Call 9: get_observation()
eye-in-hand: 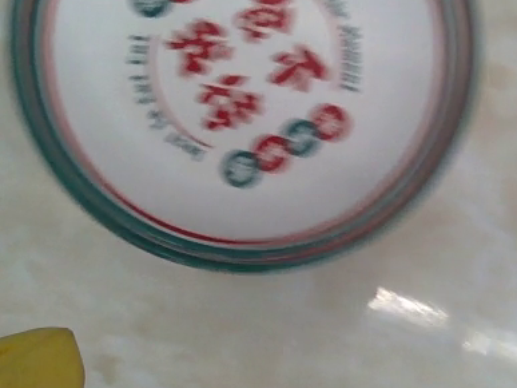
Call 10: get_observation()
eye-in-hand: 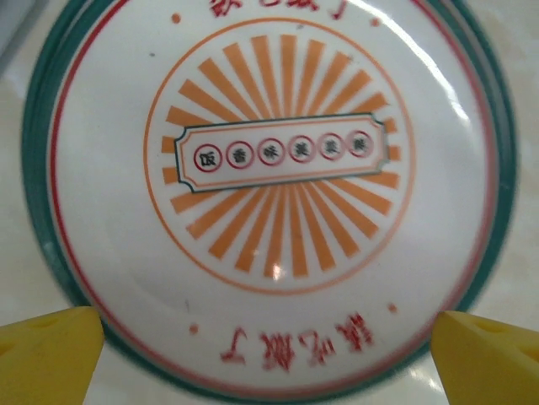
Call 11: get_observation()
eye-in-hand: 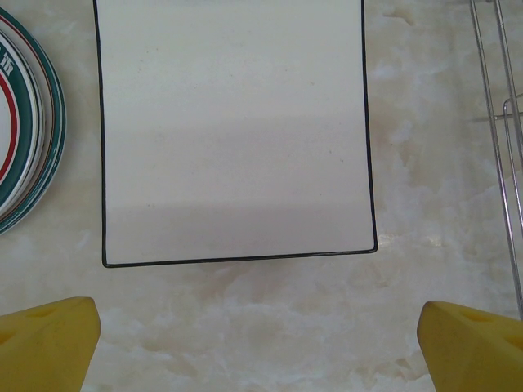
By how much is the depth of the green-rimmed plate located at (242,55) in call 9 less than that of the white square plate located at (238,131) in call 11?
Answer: 3.9 cm
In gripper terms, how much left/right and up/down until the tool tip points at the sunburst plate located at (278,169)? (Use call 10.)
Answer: 0.5 cm right; 2.5 cm up
